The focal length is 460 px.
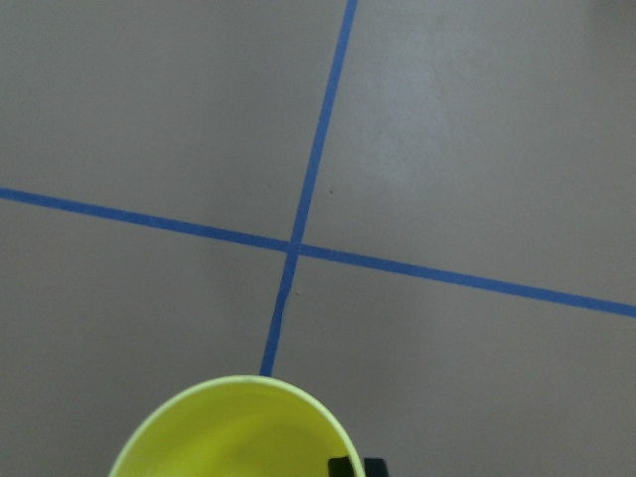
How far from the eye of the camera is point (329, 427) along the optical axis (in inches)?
6.75

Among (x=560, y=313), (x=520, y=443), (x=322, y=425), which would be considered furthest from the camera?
(x=560, y=313)

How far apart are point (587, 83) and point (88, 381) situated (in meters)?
0.52

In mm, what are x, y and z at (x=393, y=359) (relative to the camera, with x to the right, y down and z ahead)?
(63, 99, 378)

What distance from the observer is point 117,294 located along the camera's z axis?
15.11 inches

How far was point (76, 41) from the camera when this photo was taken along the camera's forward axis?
0.44 m

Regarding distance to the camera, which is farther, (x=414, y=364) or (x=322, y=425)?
(x=414, y=364)

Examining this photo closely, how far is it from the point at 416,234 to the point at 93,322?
0.922 ft

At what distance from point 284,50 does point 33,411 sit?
0.38 metres

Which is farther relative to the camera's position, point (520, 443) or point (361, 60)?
point (361, 60)

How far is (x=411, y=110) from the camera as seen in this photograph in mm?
427

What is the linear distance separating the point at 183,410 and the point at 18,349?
0.27m

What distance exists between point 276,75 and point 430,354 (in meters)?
0.29

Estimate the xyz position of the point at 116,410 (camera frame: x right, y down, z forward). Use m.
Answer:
(-0.158, 0.137, 0.364)

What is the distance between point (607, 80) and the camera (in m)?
0.44

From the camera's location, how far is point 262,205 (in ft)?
1.32

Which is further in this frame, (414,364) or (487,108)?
(487,108)

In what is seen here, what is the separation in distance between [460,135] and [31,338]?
40.8 cm

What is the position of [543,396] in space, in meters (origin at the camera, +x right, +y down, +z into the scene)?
(0.184, 0.129, 0.375)

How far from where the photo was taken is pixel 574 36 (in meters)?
0.45

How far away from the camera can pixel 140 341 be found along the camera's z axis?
14.80 inches

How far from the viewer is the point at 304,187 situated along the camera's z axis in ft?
1.34

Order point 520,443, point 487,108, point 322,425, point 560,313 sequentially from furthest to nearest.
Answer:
point 487,108 → point 560,313 → point 520,443 → point 322,425
